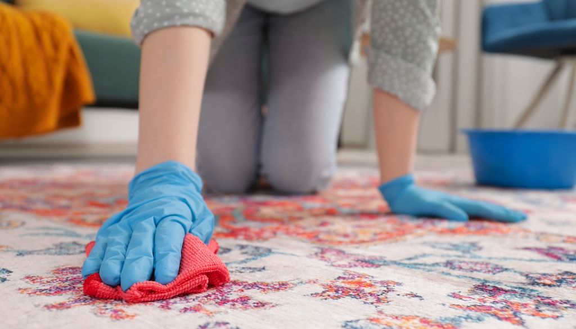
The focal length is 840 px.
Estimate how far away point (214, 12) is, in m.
0.96
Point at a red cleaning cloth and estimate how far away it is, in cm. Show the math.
Location: (184, 283)
Edges: (84, 292), (223, 264)
Span in the image = sqrt((223 - 84)**2 + (292 - 264)**2) = 142 px
Real span ~ 13.1 cm
Depth = focal length * real span / span in the image = 840 * 13.1 / 142 = 77.5 cm
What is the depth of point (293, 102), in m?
1.49
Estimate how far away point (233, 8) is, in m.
1.20
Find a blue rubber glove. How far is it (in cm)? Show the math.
Location: (440, 203)
Edges: (381, 192), (525, 218)
Span in the image = sqrt((525 - 381)**2 + (218 - 192)**2) = 146 px
Real span ~ 20.6 cm
Depth = focal length * real span / span in the image = 840 * 20.6 / 146 = 118.5 cm
